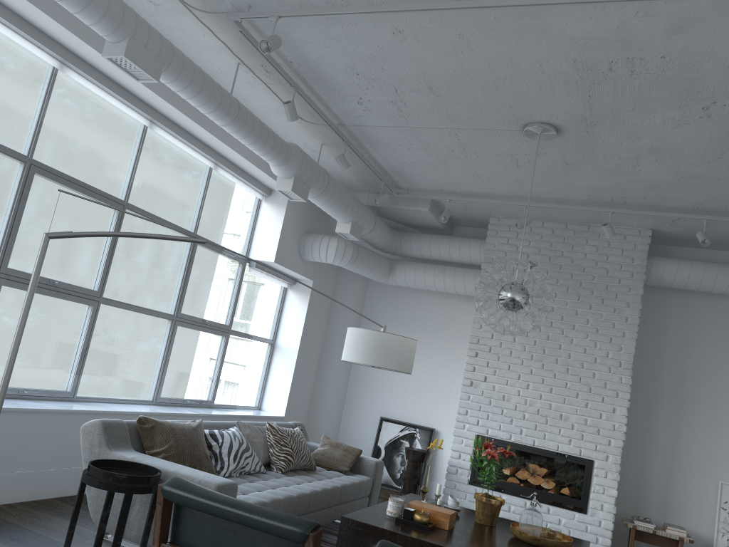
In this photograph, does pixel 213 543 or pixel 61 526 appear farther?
pixel 61 526

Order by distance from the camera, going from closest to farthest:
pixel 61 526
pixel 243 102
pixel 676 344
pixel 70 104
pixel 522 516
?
pixel 61 526 < pixel 522 516 < pixel 243 102 < pixel 676 344 < pixel 70 104

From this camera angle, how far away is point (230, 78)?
4876mm

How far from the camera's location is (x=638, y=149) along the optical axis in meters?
4.68

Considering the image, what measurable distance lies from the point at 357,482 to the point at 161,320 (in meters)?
20.3

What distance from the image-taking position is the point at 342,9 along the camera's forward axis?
3.52 m

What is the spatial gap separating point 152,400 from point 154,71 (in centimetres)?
303

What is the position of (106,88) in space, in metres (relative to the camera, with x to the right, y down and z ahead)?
(-1.87, -1.34, 4.57)

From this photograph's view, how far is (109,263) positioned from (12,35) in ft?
5.66

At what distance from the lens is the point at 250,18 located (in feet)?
12.4

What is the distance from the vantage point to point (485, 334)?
6.79 meters

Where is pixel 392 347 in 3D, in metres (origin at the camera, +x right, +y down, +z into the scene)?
(0.16, 0.42, 3.60)

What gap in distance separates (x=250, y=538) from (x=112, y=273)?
20.8 meters

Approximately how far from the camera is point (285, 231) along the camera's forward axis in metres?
6.65

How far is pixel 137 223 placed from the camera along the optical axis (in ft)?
72.3

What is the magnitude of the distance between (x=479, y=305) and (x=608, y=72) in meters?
1.70

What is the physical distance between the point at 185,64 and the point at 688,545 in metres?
6.29

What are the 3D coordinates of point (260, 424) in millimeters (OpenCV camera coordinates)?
(-834, 1213, 5084)

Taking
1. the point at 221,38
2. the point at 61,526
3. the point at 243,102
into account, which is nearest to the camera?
the point at 61,526

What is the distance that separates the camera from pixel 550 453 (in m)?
6.30

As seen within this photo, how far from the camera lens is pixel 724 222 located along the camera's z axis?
19.2 feet

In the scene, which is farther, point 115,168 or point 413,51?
point 115,168

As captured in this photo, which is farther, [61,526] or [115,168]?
[115,168]
